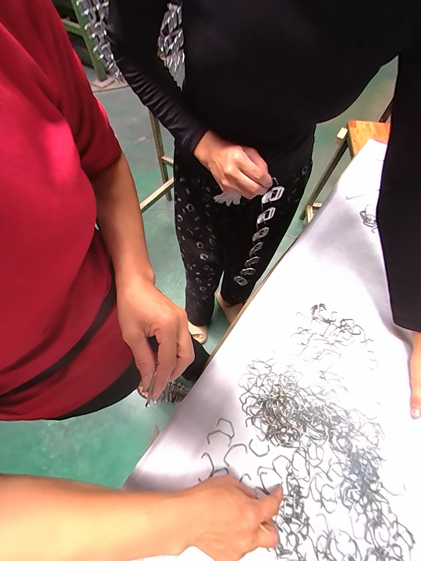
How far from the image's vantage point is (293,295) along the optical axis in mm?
472

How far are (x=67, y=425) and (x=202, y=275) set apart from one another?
0.879m

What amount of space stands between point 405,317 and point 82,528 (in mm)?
512

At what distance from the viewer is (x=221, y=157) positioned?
0.360 m

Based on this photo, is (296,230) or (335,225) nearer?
(335,225)

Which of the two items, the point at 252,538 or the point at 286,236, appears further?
the point at 286,236

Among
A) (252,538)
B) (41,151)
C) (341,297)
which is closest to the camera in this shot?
(41,151)

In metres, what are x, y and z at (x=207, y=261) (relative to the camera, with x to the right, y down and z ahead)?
(-0.010, -0.055, 0.678)

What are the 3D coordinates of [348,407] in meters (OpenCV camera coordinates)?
(0.226, 0.207, 0.380)

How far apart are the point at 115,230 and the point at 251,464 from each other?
0.386 metres

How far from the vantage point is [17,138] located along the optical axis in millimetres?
144

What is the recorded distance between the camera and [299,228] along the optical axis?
157.4 centimetres

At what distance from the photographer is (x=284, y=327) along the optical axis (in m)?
0.438

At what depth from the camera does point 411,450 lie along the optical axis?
0.355 meters

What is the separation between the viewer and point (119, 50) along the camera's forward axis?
1.164 ft

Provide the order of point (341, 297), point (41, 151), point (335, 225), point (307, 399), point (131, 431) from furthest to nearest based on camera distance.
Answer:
point (131, 431)
point (335, 225)
point (341, 297)
point (307, 399)
point (41, 151)

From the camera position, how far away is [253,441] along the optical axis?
358mm

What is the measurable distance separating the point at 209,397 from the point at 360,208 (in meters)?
0.548

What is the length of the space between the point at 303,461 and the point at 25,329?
0.404 metres

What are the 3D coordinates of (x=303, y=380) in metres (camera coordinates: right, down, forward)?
(0.158, 0.170, 0.397)

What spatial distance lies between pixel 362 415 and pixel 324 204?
455 millimetres

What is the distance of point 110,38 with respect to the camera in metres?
0.351

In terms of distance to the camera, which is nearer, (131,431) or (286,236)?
(131,431)
